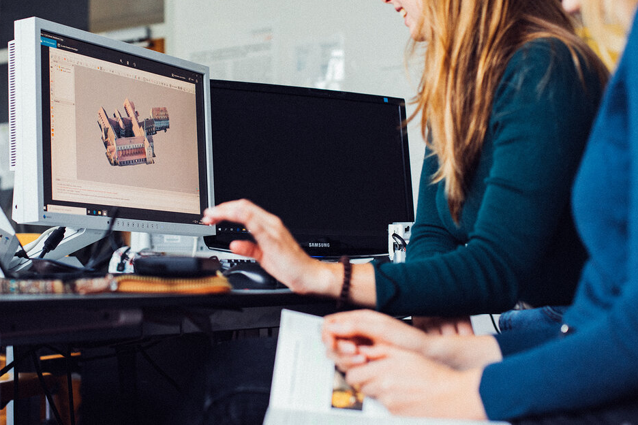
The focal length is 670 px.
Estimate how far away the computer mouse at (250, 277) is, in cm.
98.5
